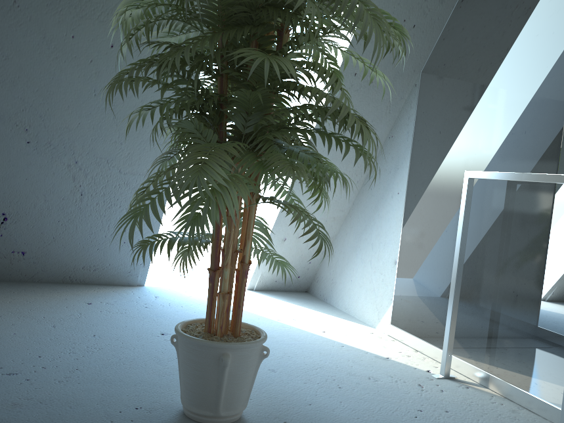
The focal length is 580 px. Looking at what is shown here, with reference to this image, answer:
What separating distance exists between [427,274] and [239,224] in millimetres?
1336

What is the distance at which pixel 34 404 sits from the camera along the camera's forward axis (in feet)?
5.64

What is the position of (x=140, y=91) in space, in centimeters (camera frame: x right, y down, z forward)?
(-65, -55, 267)

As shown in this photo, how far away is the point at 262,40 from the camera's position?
1716 millimetres

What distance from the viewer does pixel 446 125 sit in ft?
8.99

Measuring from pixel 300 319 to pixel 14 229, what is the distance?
159 cm

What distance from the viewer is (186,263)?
202cm

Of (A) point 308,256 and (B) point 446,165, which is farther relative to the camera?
(A) point 308,256

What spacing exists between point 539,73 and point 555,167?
0.39 metres

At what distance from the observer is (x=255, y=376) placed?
5.85 ft

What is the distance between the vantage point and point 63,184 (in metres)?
2.91

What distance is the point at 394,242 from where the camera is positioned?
10.1ft

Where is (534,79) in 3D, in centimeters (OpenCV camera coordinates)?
(98, -51, 227)

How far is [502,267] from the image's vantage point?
2348 millimetres

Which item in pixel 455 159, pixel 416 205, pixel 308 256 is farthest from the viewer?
pixel 308 256

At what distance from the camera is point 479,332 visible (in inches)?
96.0

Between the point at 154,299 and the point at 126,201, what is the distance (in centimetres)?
58

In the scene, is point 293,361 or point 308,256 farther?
point 308,256

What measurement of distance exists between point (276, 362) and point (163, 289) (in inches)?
52.8

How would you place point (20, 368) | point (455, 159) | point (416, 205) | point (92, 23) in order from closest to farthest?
1. point (20, 368)
2. point (92, 23)
3. point (455, 159)
4. point (416, 205)

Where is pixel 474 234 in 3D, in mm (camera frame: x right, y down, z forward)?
(824, 99, 2512)

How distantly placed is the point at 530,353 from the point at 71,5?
2243 millimetres

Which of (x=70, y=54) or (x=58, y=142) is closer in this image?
(x=70, y=54)
